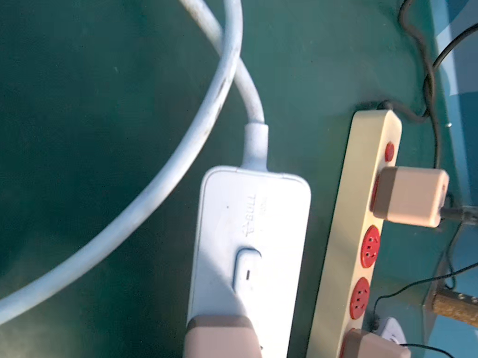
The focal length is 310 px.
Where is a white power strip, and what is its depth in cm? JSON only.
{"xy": [255, 206], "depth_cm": 10.1}
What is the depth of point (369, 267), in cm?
28.5
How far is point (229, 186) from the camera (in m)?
0.100
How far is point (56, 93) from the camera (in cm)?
11.3
